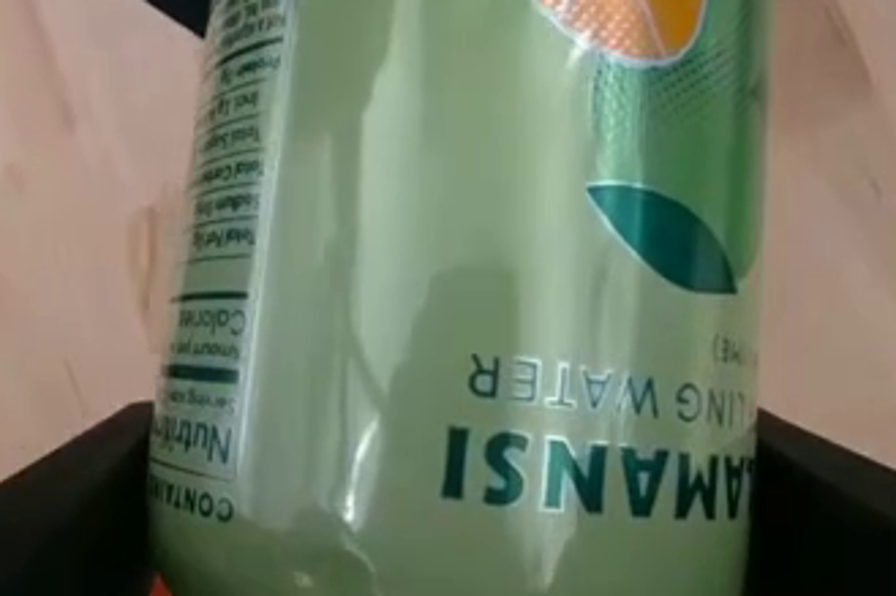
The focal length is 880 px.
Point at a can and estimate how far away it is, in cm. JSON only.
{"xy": [456, 428], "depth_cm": 7.6}
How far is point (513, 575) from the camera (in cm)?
7.4
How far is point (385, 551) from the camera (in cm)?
7.5
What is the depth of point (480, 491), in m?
0.075
